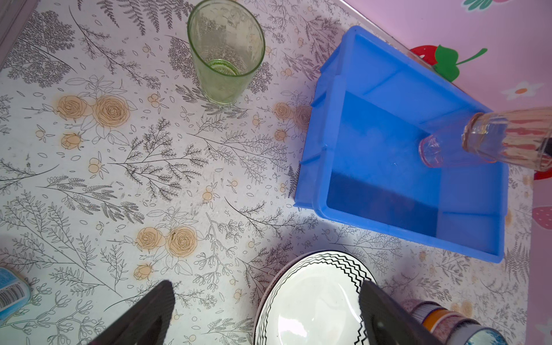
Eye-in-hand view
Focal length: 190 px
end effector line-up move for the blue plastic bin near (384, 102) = Right: 23 centimetres and up: 5 centimetres
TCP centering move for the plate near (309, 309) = Right: 7 centimetres and down: 21 centimetres
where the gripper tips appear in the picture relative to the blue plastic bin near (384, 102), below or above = Below
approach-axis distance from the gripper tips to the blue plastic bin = 33 centimetres
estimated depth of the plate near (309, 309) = 30 centimetres
